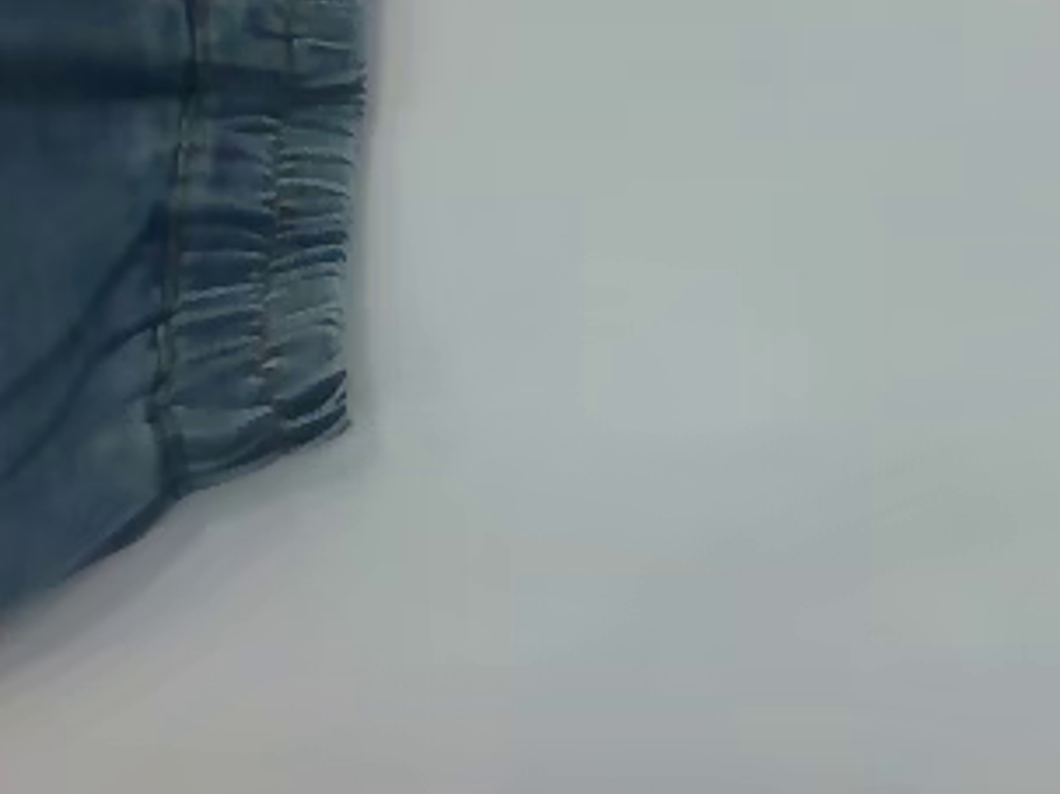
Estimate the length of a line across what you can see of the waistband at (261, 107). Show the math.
True span ~ 3.9 cm
Edge pixels: (190, 100), (358, 117)
Apparent span = sqrt((358 - 190)**2 + (117 - 100)**2) = 169 px
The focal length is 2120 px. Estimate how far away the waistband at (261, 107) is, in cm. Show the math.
Distance from the camera = focal length * true span / apparent span = 2120 * 3.9 / 169 = 48.9 cm
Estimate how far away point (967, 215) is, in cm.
48.8
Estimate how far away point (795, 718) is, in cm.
42.4
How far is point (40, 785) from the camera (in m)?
0.422
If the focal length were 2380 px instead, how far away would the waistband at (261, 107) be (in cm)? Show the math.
Distance from the camera = focal length * true span / apparent span = 2380 * 3.9 / 169 = 54.9 cm
